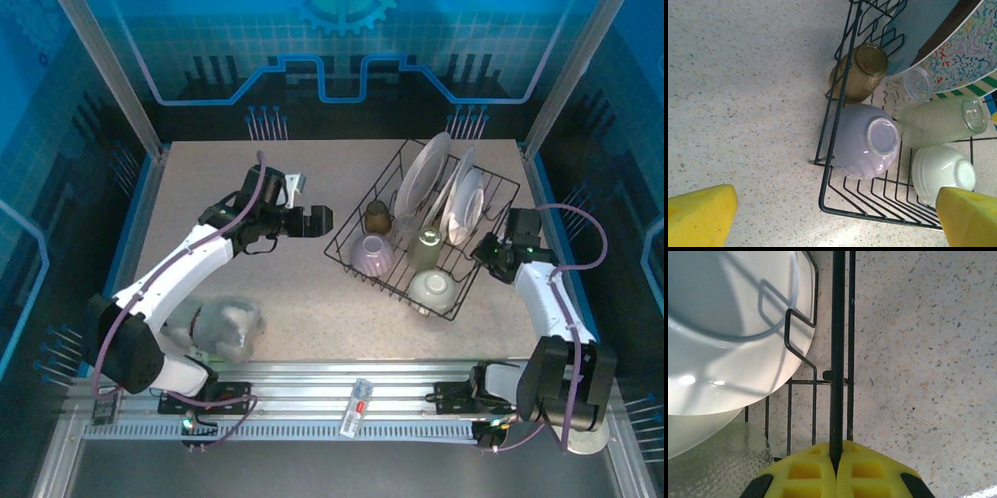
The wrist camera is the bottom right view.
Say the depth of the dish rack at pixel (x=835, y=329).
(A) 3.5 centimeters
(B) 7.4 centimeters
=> (B) 7.4 centimeters
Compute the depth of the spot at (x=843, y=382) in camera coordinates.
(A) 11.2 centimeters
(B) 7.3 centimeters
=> (B) 7.3 centimeters
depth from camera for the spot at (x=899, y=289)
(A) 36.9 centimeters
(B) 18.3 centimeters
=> (B) 18.3 centimeters
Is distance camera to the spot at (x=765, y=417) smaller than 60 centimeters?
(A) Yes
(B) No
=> (A) Yes
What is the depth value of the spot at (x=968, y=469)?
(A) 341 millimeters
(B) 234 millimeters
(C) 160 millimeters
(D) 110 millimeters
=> (C) 160 millimeters
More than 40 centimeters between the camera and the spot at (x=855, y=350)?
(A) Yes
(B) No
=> (B) No
